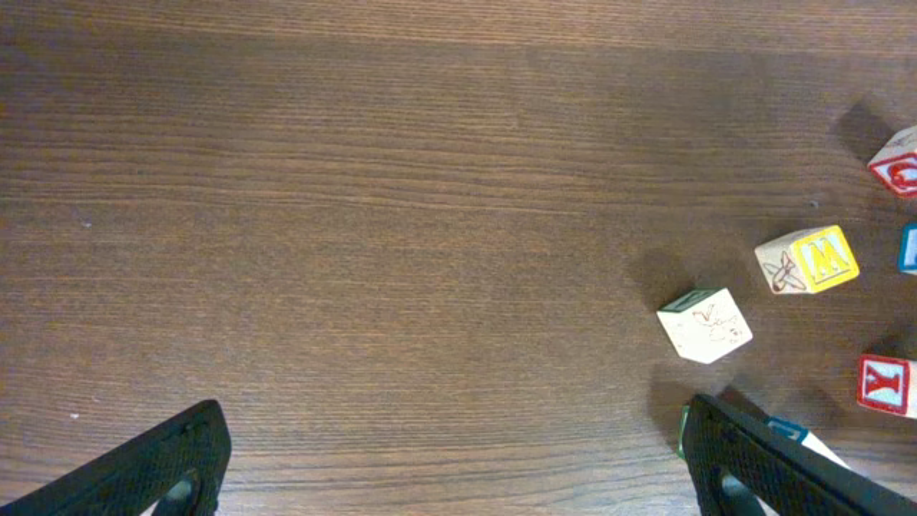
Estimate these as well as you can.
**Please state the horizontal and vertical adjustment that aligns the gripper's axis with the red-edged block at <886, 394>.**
Aligning the claw with the red-edged block at <886, 394> in the gripper's own frame takes 24.2 cm to the right and 11.1 cm down.

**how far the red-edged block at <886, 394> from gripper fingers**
Measured at the fingertips, my distance to the red-edged block at <886, 394> is 29.7 cm.

